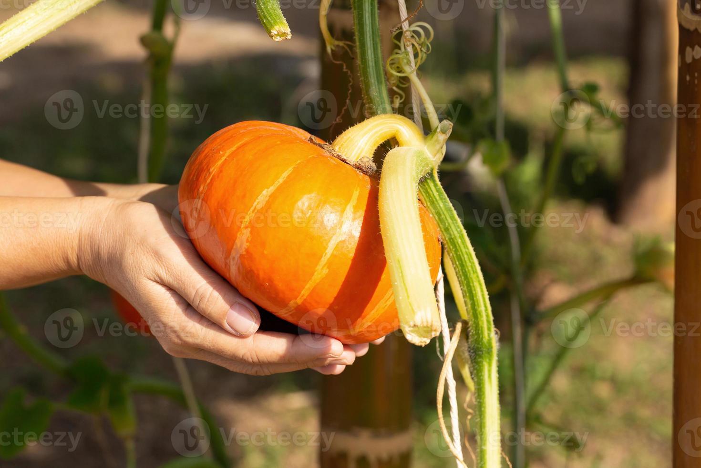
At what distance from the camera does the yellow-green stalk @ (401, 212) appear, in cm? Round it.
Approximately 57 cm.

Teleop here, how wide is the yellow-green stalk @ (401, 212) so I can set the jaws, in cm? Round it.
Approximately 2 cm.

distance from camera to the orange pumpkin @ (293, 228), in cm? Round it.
Approximately 62 cm.

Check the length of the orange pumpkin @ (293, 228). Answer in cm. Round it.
Approximately 15 cm.

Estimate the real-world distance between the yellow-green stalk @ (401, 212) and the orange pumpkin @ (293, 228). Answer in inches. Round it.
Approximately 3 in.

